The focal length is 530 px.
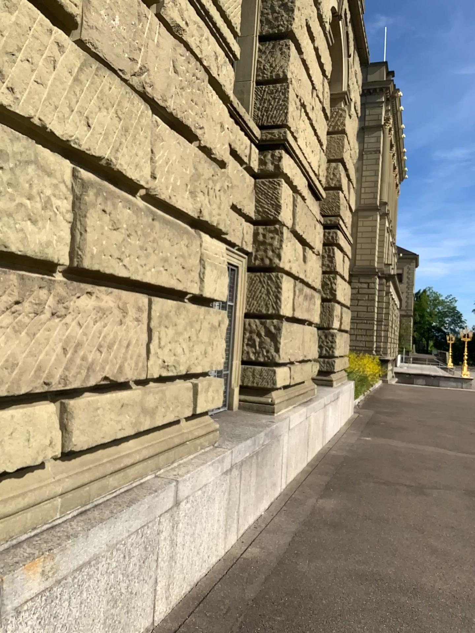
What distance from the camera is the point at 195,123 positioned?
344 cm

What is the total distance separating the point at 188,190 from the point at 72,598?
90.5 inches

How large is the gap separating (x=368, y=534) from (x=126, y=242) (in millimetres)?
3112

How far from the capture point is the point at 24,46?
6.38ft

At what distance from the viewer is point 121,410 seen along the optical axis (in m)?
2.61

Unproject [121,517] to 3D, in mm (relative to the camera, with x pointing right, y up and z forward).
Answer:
(-522, -938, 2408)

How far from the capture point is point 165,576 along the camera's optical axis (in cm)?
288

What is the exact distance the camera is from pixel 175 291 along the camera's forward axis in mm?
3195

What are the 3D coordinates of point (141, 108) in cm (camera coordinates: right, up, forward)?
(-49, 104, 275)

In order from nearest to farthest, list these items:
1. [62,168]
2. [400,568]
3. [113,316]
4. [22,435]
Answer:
1. [22,435]
2. [62,168]
3. [113,316]
4. [400,568]

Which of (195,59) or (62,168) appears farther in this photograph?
(195,59)

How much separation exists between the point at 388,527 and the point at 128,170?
353 centimetres

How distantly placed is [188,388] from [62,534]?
148 cm

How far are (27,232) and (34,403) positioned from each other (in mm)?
634

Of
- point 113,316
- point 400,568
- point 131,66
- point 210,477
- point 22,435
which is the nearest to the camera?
point 22,435

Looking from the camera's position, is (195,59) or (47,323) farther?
(195,59)

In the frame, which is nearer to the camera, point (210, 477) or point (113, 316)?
point (113, 316)

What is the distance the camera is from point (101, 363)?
7.89 ft

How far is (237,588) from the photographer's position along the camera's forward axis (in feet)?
10.6

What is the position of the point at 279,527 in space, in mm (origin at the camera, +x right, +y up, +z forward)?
(344, -1737, 4254)

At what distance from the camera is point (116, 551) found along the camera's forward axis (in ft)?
7.77

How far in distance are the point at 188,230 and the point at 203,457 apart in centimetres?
149

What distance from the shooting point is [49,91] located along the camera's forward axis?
206cm
